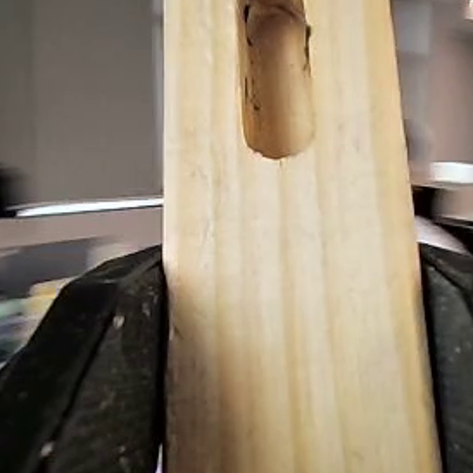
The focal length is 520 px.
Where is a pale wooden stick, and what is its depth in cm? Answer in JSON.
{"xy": [302, 454], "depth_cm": 7.7}
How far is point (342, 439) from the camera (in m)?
0.076
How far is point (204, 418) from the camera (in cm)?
7.9
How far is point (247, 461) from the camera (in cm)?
7.7
